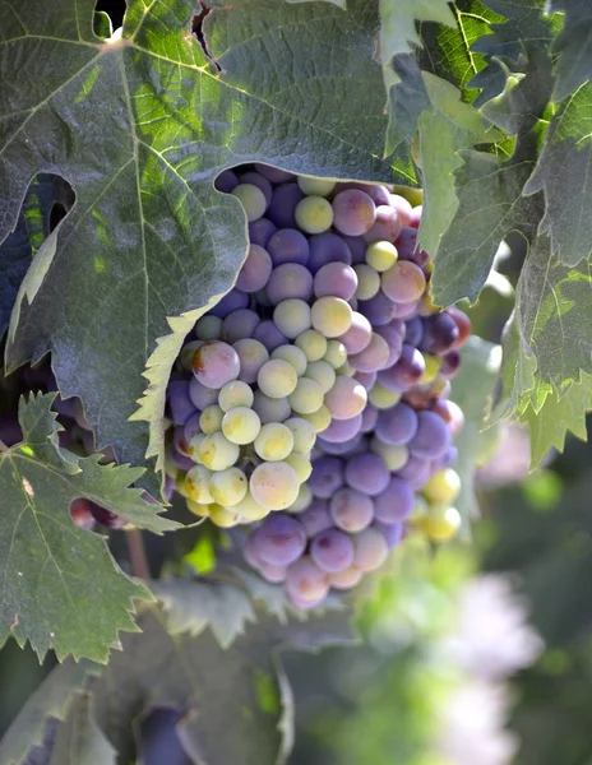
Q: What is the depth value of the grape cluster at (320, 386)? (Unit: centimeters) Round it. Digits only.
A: 42
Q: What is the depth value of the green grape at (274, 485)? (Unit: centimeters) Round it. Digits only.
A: 41
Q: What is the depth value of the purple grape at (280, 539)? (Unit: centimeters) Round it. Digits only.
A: 46
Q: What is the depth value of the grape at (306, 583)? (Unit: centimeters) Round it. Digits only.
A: 47
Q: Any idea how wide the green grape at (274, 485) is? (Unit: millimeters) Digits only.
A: 14
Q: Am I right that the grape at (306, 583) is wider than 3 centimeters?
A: Nope
